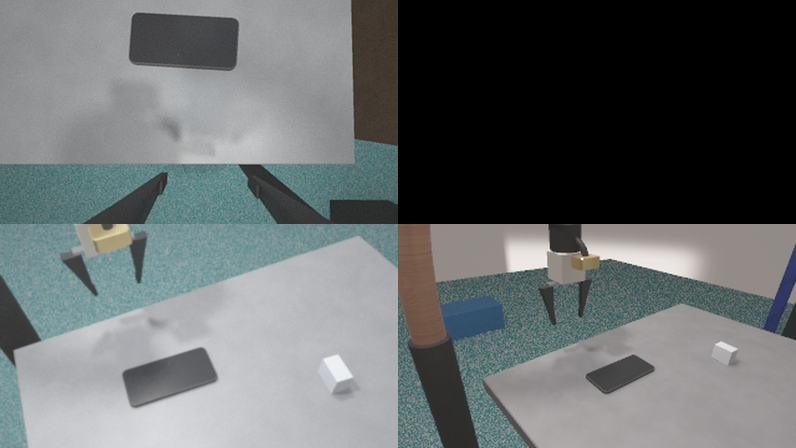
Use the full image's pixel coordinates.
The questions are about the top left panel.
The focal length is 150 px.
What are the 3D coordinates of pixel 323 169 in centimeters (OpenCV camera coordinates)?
(93.6, 42.7, 112.3)

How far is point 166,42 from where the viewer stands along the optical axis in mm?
202

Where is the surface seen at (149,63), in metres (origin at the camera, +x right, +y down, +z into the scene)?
(-0.068, -0.065, 0.203)

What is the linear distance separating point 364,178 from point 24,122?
180.0cm

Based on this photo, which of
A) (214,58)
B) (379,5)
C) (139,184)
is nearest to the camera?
(214,58)

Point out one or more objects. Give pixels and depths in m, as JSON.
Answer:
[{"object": "phone", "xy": [184, 41], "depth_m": 0.202}]

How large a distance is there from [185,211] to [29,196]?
3.936 ft

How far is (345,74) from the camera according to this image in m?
0.207

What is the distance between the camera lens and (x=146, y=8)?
0.212m

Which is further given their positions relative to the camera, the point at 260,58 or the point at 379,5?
the point at 379,5

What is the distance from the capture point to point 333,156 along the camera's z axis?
0.672 feet

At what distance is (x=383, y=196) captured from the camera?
1114mm

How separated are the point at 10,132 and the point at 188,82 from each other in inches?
10.26

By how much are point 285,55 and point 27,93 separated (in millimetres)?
365

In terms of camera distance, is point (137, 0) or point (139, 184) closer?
point (137, 0)

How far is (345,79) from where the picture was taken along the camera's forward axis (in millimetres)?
206

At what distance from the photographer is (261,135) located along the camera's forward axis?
8.13 inches

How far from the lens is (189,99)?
0.685 feet
